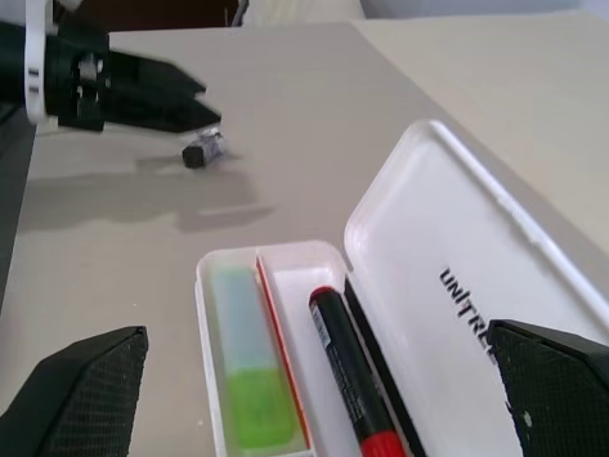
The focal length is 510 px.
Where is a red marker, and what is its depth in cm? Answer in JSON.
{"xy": [359, 398], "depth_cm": 23.2}
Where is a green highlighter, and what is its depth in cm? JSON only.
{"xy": [255, 385], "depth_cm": 23.9}
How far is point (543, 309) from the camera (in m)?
0.177
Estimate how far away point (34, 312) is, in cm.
29.5
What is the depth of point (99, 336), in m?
0.089
